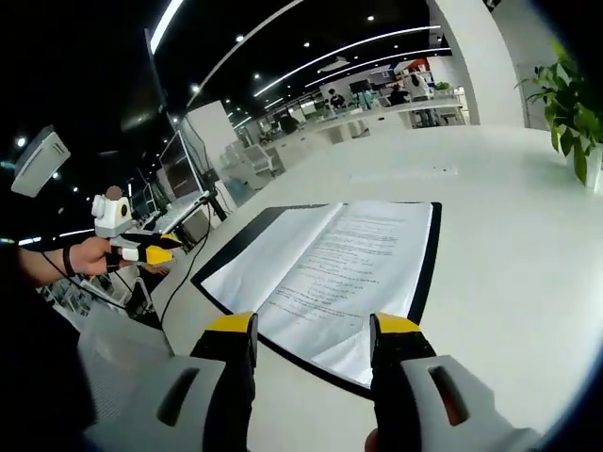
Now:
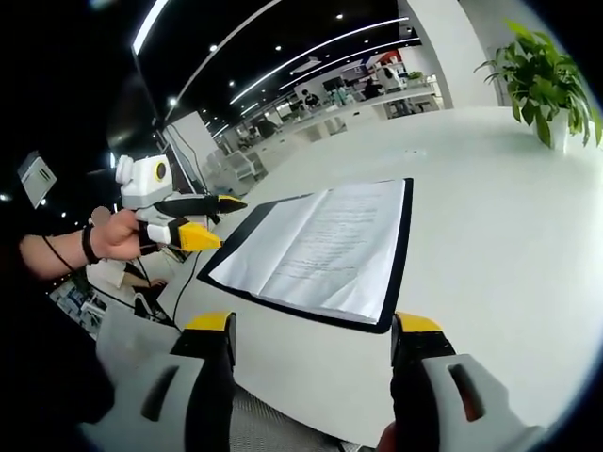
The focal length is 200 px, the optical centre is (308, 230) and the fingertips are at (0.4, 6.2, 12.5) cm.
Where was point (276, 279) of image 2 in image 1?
[268, 309]
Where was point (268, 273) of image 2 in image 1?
[260, 299]
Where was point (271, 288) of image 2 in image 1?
[262, 320]
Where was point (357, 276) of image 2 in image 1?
[362, 330]
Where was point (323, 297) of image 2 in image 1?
[318, 348]
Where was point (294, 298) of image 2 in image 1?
[285, 340]
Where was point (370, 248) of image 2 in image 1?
[383, 292]
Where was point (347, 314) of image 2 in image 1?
[341, 375]
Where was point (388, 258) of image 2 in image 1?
[404, 309]
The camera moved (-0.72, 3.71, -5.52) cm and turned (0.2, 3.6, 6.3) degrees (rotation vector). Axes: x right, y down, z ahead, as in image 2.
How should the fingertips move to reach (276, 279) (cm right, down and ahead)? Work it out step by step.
Same point in image 1: (268, 309)
Lens distortion: too large to triangulate
Depth by eye: about 30.3 cm
Right of the camera: about -5.1 cm
Down from the camera: about 7.6 cm
From the fingertips = (right, down, depth) - fingertips = (-5.1, 7.6, 30.3) - (0.4, 6.2, 12.5) = (-5.5, 1.4, 17.8) cm
Is that point where the fingertips would close? no
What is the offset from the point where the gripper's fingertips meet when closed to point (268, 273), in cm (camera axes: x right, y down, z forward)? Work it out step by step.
Same point in image 1: (260, 299)
Lens distortion: too large to triangulate
Depth by eye: about 32.6 cm
Right of the camera: about -6.9 cm
Down from the camera: about 7.3 cm
From the fingertips = (right, down, depth) - fingertips = (-6.9, 7.3, 32.6) - (0.4, 6.2, 12.5) = (-7.3, 1.1, 20.1) cm
Is that point where the fingertips would close? no
